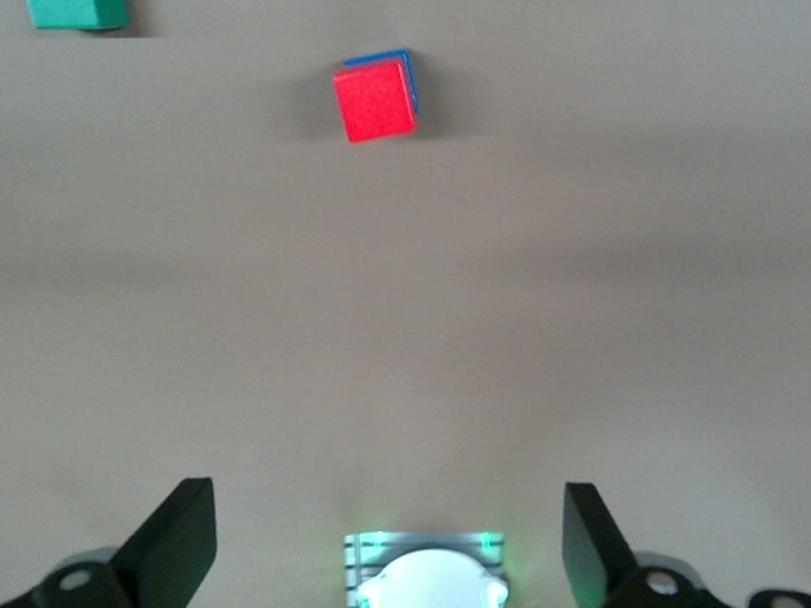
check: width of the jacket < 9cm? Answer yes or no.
not in this picture
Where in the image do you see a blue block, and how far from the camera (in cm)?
397,56, 45.9cm
